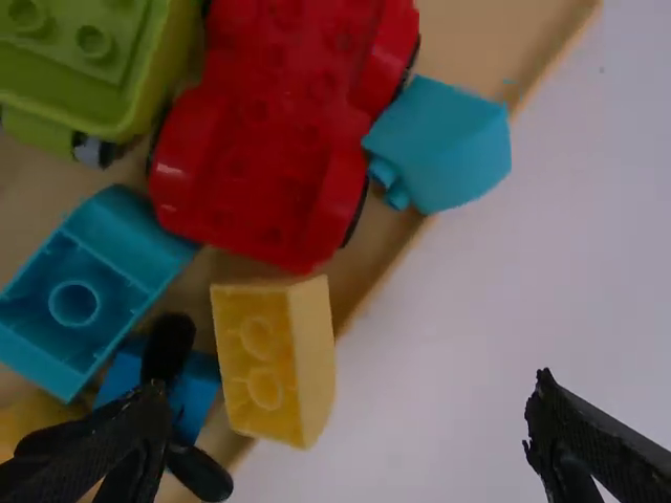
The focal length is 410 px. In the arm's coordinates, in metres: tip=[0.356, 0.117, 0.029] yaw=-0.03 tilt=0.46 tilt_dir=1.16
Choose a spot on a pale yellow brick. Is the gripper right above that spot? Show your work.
Pale yellow brick: pixel (276, 361)
Spot straight below the gripper: (329, 368)
Gap right in the image: about -0.015 m
Gap up in the image: about 0.003 m
Image right, in the arm's axes = (cos(yaw), sin(yaw)) = (cos(-0.03), sin(-0.03)) = (1.000, -0.030)
Image up, in the arm's axes = (-sin(yaw), cos(yaw)) = (0.030, 1.000)
Move = gap right * image right + gap up * image up = -0.015 * (1.000, -0.030) + 0.003 * (0.030, 1.000) = (-0.015, 0.003) m
Goal = tip + move = (0.356, 0.117) + (-0.015, 0.003) = (0.341, 0.120) m
Distance to move = sqrt((-0.015)^2 + 0.003^2) = 0.015 m
Lined up (within 0.02 m)? 0.015 < 0.02, so yes
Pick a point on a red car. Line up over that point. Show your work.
Red car: pixel (278, 137)
Spot straight below the gripper: (329, 368)
Gap right in the image: about -0.014 m
Gap up in the image: about 0.067 m
Image right, in the arm's axes = (cos(yaw), sin(yaw)) = (cos(-0.03), sin(-0.03)) = (1.000, -0.030)
Image up, in the arm's axes = (-sin(yaw), cos(yaw)) = (0.030, 1.000)
Move = gap right * image right + gap up * image up = -0.014 * (1.000, -0.030) + 0.067 * (0.030, 1.000) = (-0.012, 0.067) m
Goal = tip + move = (0.356, 0.117) + (-0.012, 0.067) = (0.344, 0.184) m
Distance to move = sqrt((-0.012)^2 + 0.067^2) = 0.068 m
Lined up before the move (within 0.02 m)? 0.068 >= 0.02, so no
